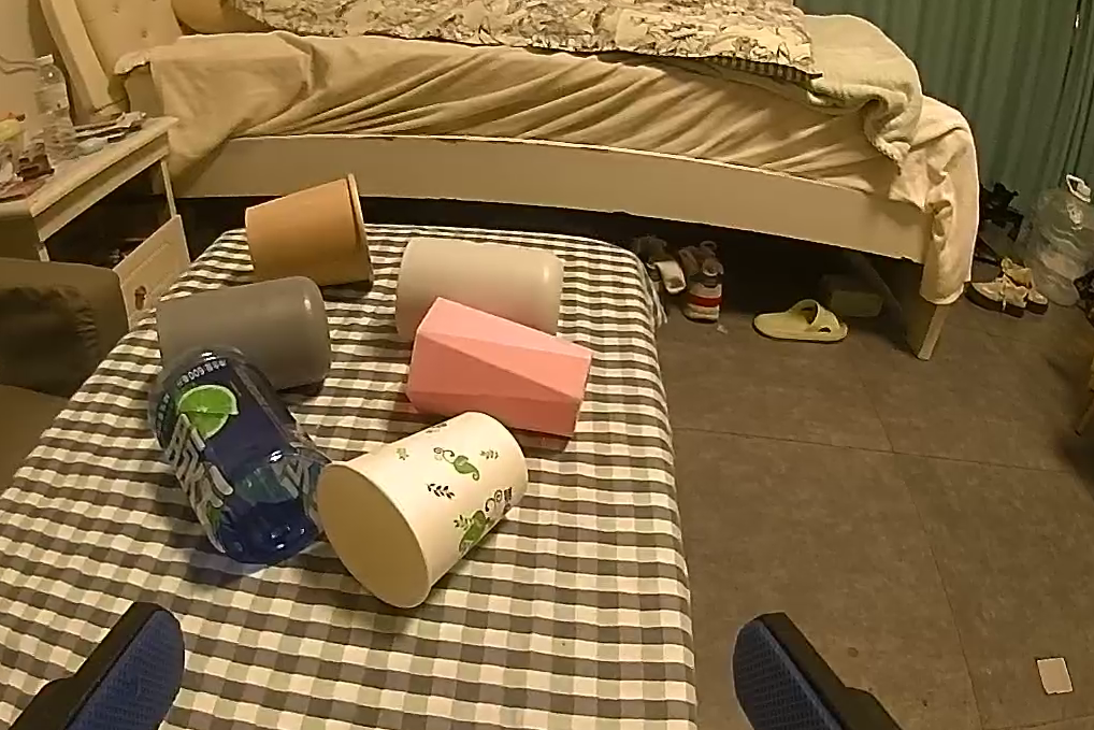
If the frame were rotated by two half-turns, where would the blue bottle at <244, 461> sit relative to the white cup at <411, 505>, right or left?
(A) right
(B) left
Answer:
B
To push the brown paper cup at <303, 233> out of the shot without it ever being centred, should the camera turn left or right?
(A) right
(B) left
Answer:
A
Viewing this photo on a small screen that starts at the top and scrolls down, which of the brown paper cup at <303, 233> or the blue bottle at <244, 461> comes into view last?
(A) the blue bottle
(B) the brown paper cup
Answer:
A
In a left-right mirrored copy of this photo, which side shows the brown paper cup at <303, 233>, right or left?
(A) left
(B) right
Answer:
B
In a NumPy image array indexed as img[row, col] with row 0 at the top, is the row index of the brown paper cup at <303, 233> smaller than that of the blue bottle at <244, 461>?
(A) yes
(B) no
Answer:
A
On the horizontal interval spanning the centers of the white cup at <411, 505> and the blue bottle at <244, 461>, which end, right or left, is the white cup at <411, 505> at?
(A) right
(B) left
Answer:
A
